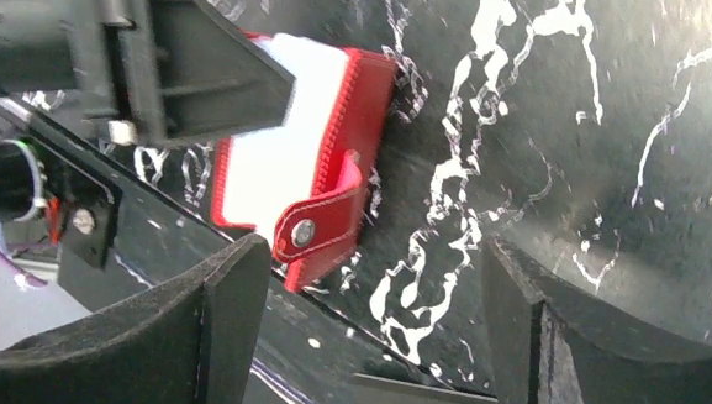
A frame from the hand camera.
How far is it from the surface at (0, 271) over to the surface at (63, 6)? 15.9 inches
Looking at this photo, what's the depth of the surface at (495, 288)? It's roughly 5.1 inches from the lens.
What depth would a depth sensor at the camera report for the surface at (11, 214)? The surface at (11, 214) sits about 16.8 inches away.
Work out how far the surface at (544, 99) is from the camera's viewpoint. The depth is 9.2 inches.
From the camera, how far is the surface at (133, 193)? That's 15.9 inches.
